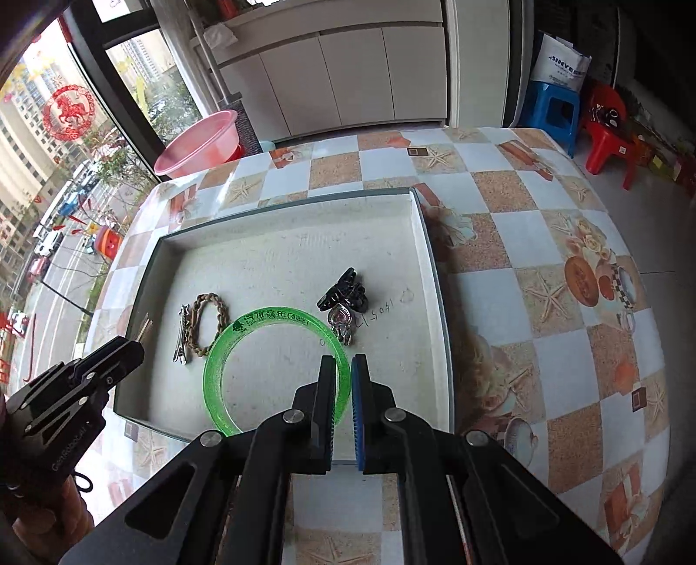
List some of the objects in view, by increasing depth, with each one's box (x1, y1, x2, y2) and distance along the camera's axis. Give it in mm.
black hair claw clip: [317, 267, 368, 313]; 200 mm
silver pendant: [328, 303, 354, 346]; 201 mm
white rectangular tray: [114, 189, 453, 439]; 247 mm
pink plastic basin: [154, 110, 239, 178]; 701 mm

